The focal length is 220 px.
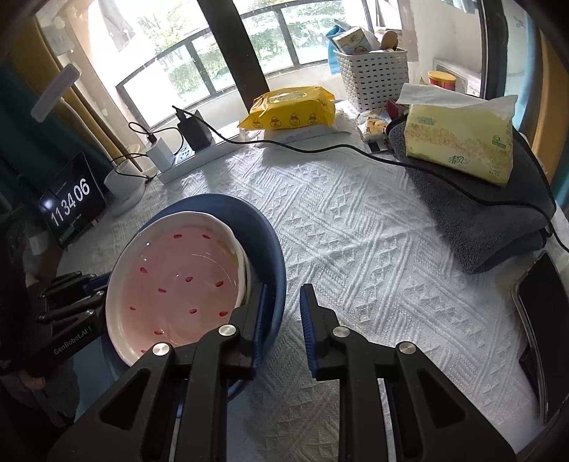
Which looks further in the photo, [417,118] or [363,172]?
[363,172]

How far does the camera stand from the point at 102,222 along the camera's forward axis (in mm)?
404

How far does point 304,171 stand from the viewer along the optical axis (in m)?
0.28

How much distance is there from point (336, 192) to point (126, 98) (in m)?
2.18

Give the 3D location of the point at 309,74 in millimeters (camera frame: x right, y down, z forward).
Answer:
(230, -1280, 1431)

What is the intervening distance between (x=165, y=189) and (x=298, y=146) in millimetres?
259

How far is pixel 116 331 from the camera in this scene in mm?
113

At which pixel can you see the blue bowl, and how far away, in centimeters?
[263,234], 13.1 centimeters

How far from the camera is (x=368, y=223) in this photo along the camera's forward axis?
20.1cm

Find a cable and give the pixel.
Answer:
(319,150)

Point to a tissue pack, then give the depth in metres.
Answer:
[458,141], 0.139 metres

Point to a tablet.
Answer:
[544,320]

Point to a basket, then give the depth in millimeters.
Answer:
[370,78], 241 millimeters

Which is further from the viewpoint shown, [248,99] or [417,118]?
[248,99]

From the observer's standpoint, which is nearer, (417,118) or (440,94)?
(440,94)

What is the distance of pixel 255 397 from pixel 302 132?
0.33m

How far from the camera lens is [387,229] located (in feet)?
0.62

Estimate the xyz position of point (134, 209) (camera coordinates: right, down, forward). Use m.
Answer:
(-0.299, -0.046, 0.374)

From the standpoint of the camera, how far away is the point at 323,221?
0.22 metres

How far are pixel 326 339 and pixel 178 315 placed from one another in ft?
0.44

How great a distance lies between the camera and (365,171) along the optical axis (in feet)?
0.79

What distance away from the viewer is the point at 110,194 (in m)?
0.45

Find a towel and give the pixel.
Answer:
[490,220]
